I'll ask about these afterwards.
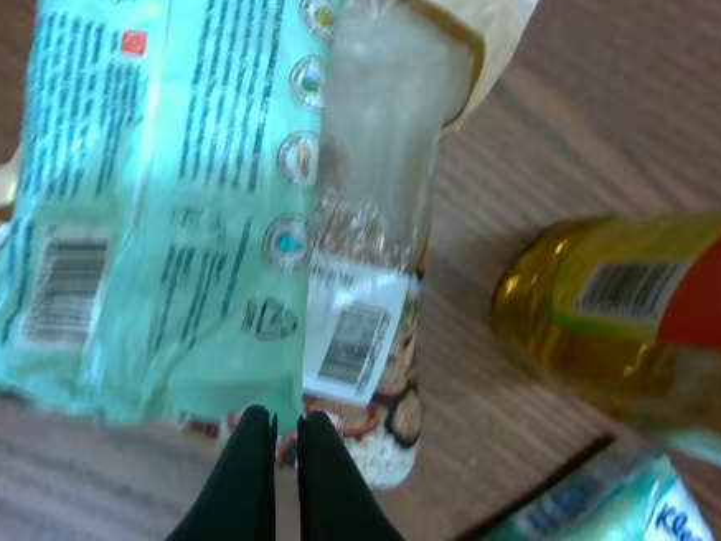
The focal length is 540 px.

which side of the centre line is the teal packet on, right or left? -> left
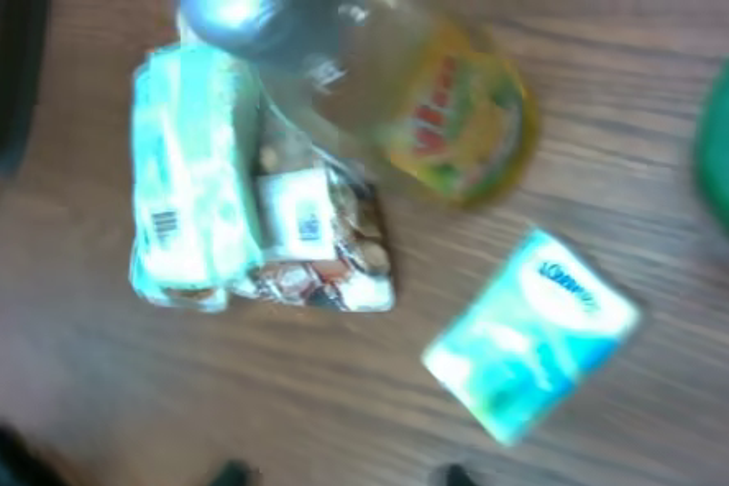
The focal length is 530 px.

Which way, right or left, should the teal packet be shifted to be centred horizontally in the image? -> left
